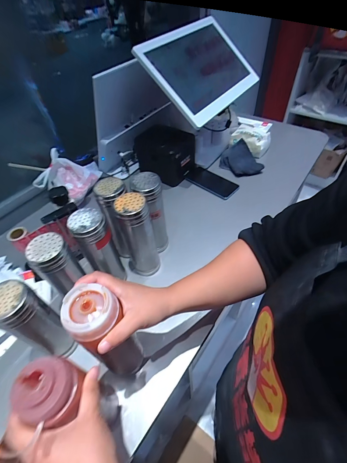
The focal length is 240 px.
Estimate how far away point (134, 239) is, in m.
0.48
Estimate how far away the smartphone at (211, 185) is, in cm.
77.0
